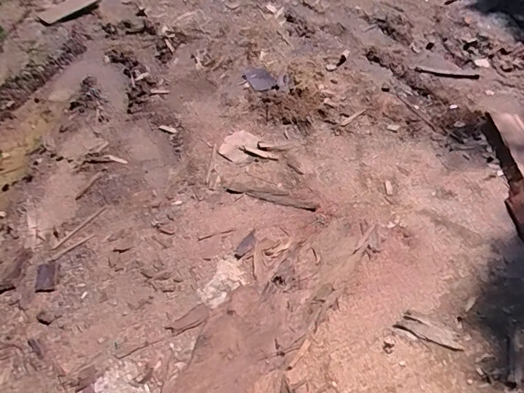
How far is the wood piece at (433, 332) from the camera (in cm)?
151.7
